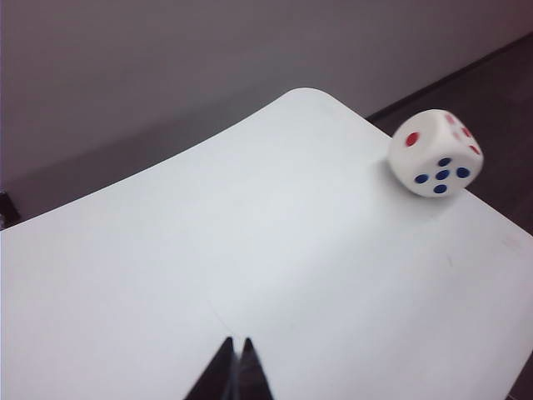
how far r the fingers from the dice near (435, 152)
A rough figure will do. About 40 centimetres from the dice near (435, 152).
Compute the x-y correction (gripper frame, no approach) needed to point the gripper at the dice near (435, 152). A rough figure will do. The gripper should go 19 centimetres to the right and 8 centimetres down.
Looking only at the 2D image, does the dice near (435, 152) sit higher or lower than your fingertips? The dice near (435, 152) is higher in the 2D image.
